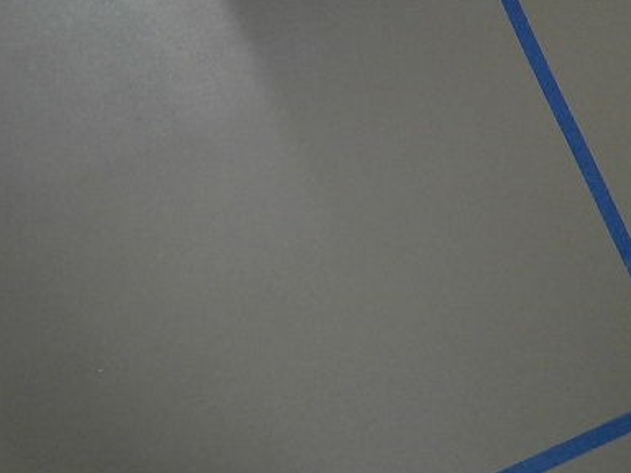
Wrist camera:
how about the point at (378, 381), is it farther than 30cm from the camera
Yes
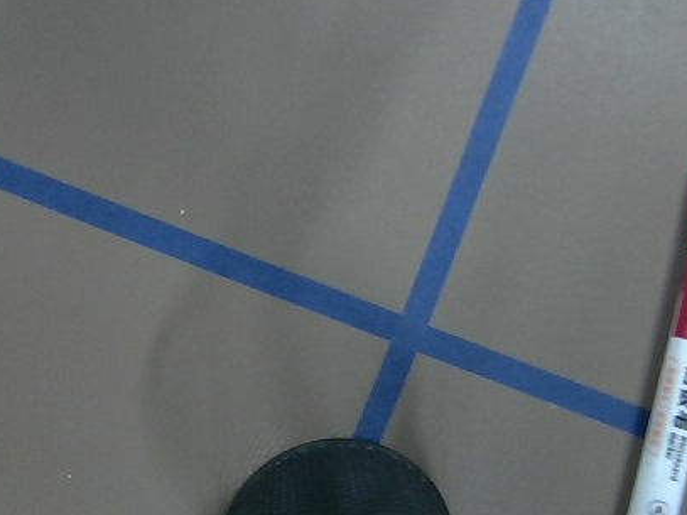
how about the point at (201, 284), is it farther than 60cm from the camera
No
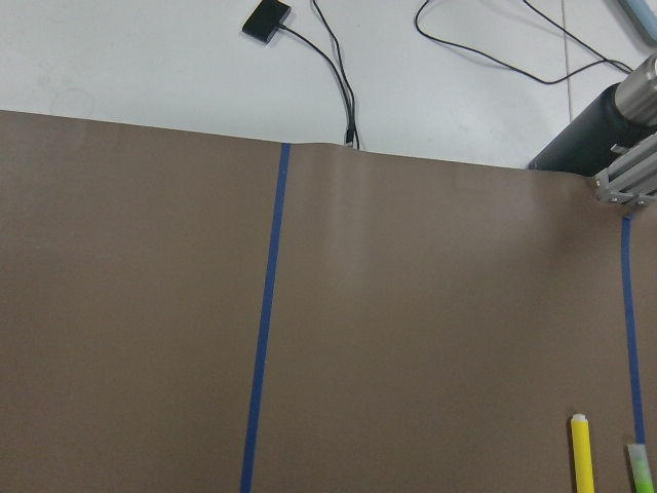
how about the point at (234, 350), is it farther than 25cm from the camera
Yes
